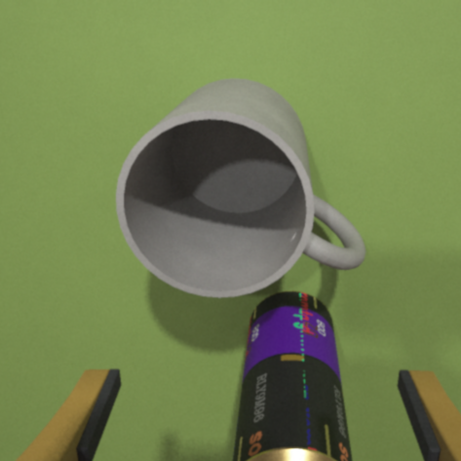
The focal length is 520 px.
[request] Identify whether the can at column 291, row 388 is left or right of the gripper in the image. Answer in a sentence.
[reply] The can at column 291, row 388 lies to the gripper's right.
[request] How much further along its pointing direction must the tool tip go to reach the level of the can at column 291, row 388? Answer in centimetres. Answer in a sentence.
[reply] The axial distance from the jaws to the can at column 291, row 388 is 9 cm.
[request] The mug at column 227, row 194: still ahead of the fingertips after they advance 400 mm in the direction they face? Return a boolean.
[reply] False
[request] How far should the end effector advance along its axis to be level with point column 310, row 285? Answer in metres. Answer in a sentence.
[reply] Along where the gripper points, the separation between its tips and point column 310, row 285 is 0.19 m.
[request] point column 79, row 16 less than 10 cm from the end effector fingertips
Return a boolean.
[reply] False
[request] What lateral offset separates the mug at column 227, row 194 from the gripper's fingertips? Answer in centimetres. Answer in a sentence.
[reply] The sideways correction needed to align the end effector with the mug at column 227, row 194 is 2 cm left.
